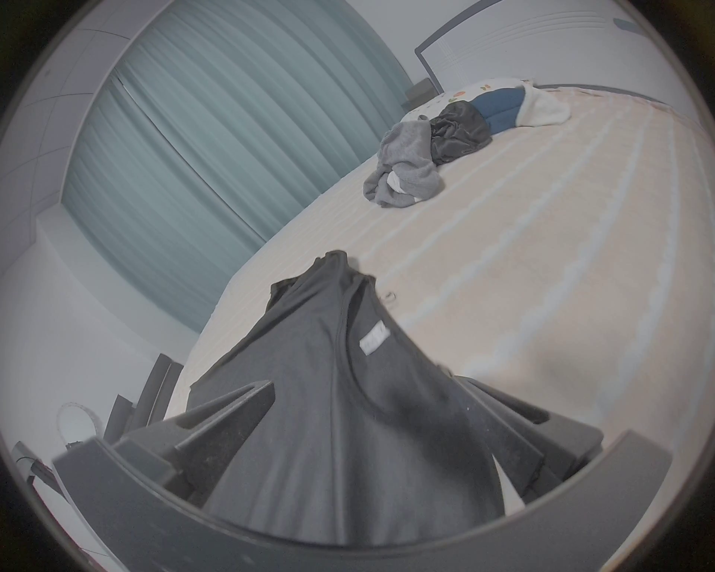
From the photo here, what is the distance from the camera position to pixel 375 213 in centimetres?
39.8

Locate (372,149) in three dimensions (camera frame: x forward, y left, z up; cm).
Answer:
(127.2, -11.4, 103.5)

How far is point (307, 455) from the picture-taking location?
14.3 centimetres

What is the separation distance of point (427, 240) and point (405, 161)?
18.1 centimetres

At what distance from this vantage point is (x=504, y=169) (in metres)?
0.231

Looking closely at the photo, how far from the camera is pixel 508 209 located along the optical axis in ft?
0.605

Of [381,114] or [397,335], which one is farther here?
[381,114]

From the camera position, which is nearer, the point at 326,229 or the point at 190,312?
the point at 326,229

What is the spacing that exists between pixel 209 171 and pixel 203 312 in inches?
60.86

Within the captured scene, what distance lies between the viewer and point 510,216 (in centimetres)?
17.8

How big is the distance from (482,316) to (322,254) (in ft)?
1.145

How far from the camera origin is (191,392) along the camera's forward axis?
0.408 metres

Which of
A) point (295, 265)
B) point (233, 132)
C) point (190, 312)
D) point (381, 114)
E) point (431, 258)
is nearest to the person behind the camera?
point (431, 258)

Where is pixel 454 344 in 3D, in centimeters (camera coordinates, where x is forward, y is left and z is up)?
(14.2, -7.8, -4.7)

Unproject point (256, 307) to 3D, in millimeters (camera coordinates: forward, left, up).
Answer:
(479, 268, -56)

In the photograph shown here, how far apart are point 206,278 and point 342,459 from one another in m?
2.129

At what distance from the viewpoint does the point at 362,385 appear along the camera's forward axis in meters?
0.164

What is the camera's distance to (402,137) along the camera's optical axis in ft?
1.032

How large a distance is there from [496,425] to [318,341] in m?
0.213

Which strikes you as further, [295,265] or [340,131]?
[340,131]

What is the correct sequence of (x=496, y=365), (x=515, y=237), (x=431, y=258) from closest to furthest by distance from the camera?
1. (x=496, y=365)
2. (x=515, y=237)
3. (x=431, y=258)

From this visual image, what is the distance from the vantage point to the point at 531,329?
109 mm

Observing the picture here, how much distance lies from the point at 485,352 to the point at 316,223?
0.636 meters
